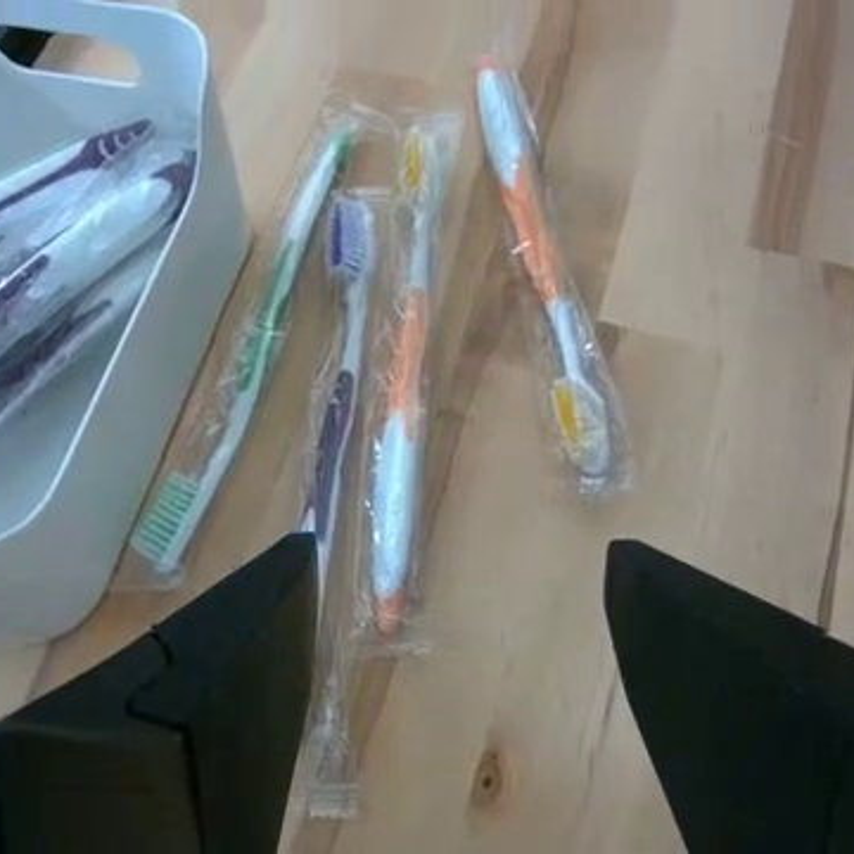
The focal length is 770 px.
What's the camera's distance to the white bin at (100, 473)?

222 mm

How far must I translate sideways so my jaws align with the white bin at (100, 473)?

left: 95 mm

